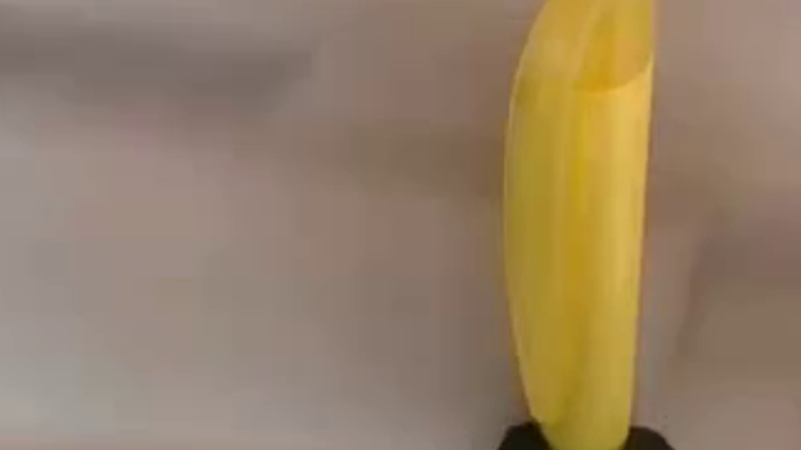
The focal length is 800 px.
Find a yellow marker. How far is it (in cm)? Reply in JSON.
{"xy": [582, 231], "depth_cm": 9.5}
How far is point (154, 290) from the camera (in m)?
0.10
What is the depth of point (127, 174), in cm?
9.5
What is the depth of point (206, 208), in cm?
9.7
